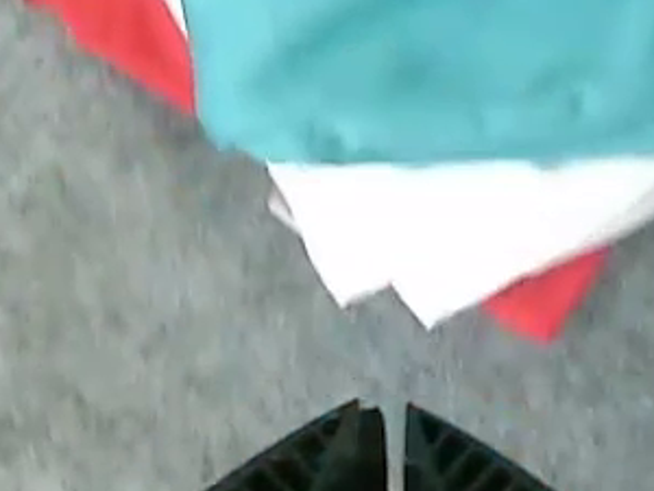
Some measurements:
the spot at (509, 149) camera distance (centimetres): 21.4
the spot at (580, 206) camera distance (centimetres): 22.7
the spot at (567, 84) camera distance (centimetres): 20.7
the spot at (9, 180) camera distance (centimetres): 29.4
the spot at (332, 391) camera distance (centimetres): 27.3
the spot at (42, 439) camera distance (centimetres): 29.5
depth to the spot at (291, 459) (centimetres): 12.3
